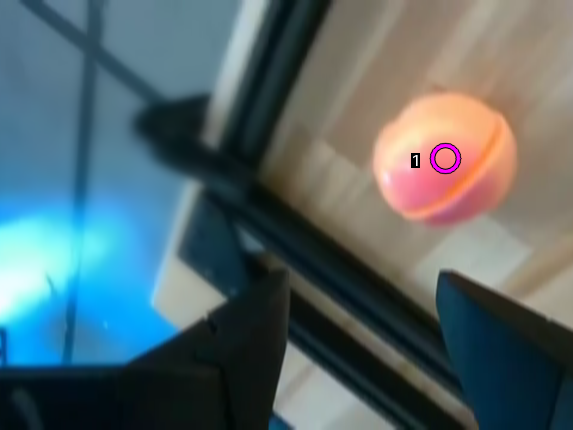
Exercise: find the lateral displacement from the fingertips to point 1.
1.5 inches right
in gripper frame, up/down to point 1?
1.0 inches up
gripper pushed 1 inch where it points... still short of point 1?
yes
